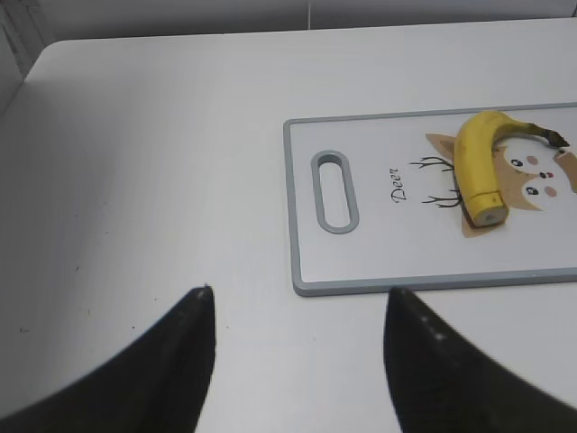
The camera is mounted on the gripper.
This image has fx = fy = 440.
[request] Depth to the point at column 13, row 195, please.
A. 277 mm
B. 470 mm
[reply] B.
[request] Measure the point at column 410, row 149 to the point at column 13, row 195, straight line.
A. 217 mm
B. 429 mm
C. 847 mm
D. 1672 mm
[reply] B.
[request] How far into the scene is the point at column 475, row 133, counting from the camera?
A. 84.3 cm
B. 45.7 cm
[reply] B.
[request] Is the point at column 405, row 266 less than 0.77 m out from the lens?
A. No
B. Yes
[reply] B.
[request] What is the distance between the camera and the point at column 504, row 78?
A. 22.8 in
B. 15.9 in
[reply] A.
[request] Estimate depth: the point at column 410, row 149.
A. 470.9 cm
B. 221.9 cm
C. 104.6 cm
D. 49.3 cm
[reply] D.
